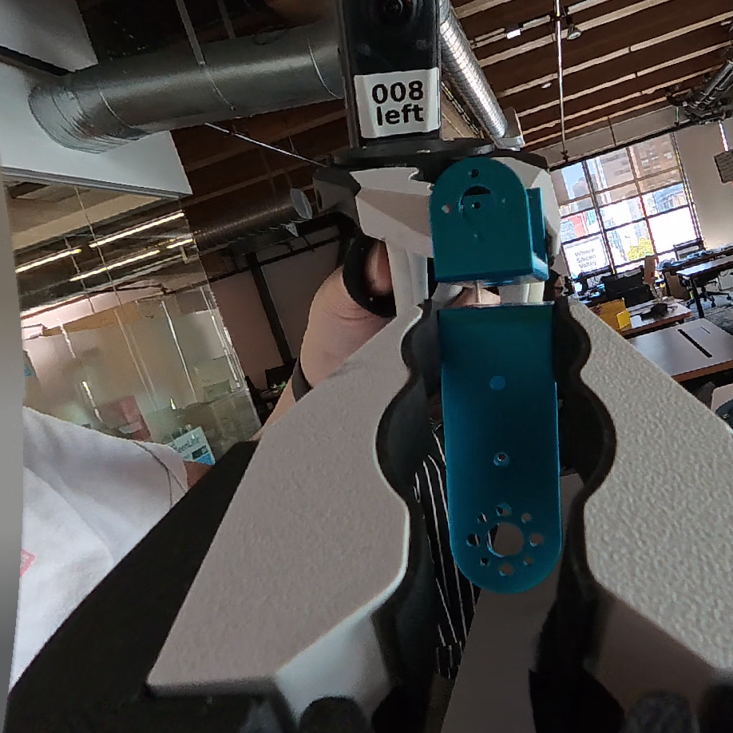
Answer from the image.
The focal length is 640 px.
does the surface at (391, 61) sit closer to the lens than the surface at (339, 378) does
Reply YES or NO.
Answer:
NO
does the surface at (54, 38) sit closer to the lens than the surface at (198, 516) does
Reply YES or NO.
Answer:
NO
does the surface at (68, 606) sit closer to the lens than the surface at (338, 535) does
Reply YES or NO.
Answer:
NO
What's the distance to the surface at (376, 45) from the camera position, in mm?
Answer:
About 284 millimeters from the camera.
